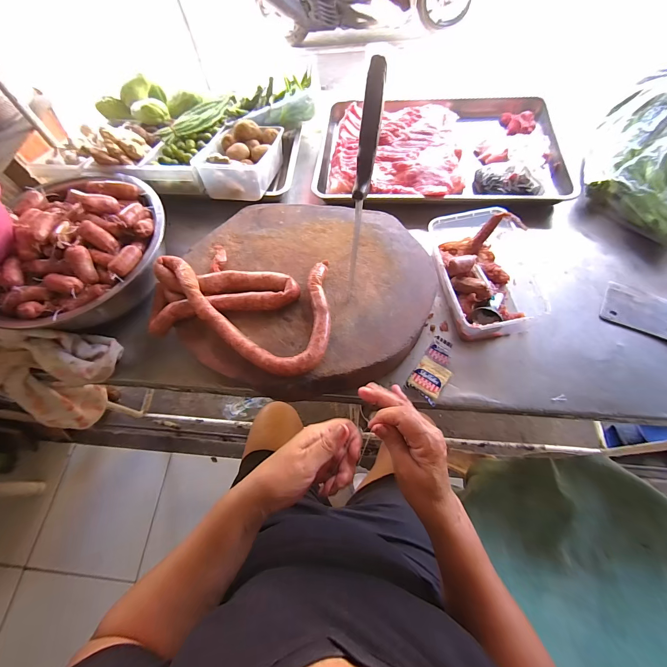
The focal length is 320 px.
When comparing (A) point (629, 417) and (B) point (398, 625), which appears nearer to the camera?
(B) point (398, 625)

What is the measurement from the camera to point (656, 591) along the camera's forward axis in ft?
1.758

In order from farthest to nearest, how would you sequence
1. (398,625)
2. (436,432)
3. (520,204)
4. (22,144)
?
1. (22,144)
2. (520,204)
3. (436,432)
4. (398,625)

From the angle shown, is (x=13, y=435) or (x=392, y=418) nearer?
(x=392, y=418)

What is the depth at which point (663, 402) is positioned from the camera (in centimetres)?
53.2

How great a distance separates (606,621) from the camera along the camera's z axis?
0.521 metres

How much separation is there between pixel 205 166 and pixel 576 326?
80.7 centimetres

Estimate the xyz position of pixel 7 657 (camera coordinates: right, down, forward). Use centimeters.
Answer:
(-105.5, 104.6, 101.0)

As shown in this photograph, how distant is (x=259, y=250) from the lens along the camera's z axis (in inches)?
23.93

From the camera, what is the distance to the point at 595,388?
0.544m

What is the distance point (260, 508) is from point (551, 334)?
0.571 metres

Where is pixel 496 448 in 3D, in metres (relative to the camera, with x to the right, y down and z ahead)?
(0.489, 0.345, 0.952)

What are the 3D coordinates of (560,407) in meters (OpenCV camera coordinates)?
(0.383, 0.124, 0.537)

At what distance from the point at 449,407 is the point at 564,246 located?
445mm

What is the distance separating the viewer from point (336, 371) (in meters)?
0.488

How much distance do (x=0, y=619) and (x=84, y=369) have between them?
115.9cm

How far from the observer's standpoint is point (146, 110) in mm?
804

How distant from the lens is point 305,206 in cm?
65.5

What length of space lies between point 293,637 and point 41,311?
622mm

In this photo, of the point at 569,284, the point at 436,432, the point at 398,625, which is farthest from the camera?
the point at 569,284

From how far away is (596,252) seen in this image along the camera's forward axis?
0.654 m

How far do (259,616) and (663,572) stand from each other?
72.0cm

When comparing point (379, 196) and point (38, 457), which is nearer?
point (379, 196)
